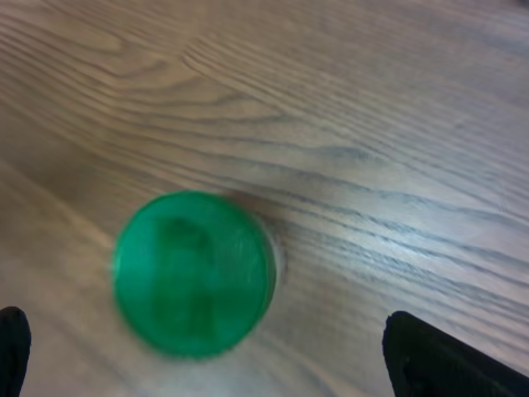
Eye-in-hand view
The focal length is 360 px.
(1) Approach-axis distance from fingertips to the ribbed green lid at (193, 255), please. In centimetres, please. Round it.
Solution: 5 centimetres in the pointing direction.
